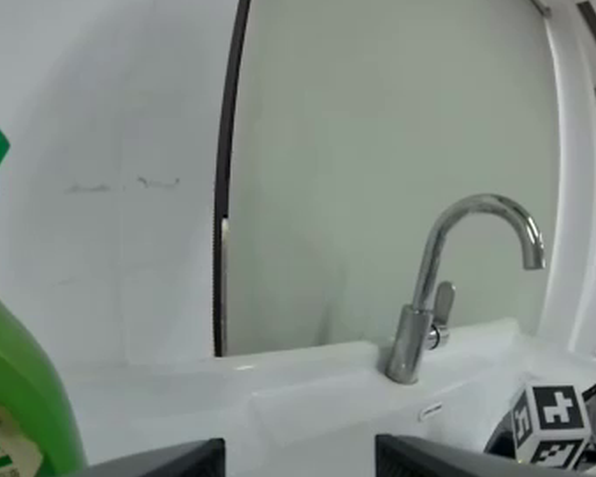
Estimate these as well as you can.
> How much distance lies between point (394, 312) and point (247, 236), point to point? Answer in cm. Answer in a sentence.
The vector from point (394, 312) to point (247, 236) has a length of 36.9 cm.
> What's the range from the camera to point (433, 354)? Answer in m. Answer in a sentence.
Seen from the camera, point (433, 354) lies at a depth of 0.403 m.
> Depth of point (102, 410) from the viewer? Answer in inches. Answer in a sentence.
The distance from the camera to point (102, 410) is 7.6 in.
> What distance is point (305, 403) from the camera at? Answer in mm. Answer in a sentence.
Measured from the camera, point (305, 403) is 264 mm away.
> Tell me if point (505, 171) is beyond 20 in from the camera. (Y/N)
Y
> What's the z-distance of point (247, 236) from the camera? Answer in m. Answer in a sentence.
Point (247, 236) sits 0.439 m from the camera.
